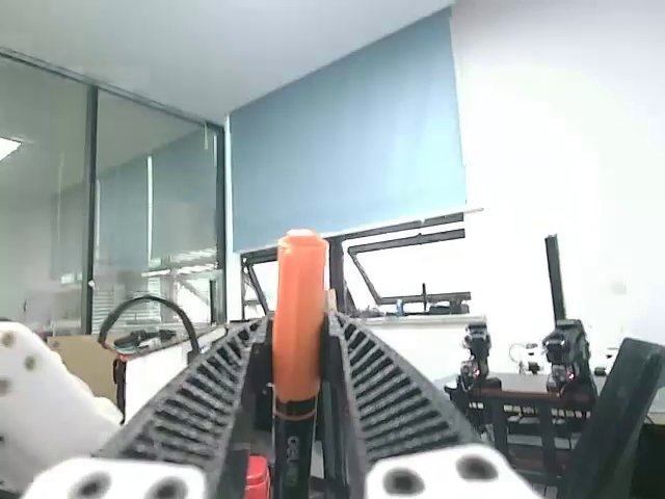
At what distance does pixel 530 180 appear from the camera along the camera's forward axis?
81.22 inches

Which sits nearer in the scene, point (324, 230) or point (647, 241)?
point (647, 241)

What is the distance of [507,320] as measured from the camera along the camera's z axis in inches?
81.24

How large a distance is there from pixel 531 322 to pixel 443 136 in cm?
98.4

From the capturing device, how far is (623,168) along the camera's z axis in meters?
1.843

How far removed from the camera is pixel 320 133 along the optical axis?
2.864 m

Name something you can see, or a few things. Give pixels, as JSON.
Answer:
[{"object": "marker", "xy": [300, 300]}]

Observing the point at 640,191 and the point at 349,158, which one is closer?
the point at 640,191

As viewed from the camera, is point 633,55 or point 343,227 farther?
point 343,227

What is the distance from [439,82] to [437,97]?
73 mm

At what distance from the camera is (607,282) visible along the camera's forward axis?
72.64 inches

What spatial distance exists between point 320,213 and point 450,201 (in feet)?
2.828

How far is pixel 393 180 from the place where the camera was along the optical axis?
251.1cm

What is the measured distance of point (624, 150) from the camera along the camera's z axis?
184.7cm

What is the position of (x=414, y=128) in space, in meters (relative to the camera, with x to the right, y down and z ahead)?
(0.379, -0.633, 2.442)

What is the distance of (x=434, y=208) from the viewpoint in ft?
7.688

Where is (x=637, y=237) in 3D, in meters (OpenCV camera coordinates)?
(1.131, -0.047, 1.797)

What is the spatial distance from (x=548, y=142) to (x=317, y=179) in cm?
133.5
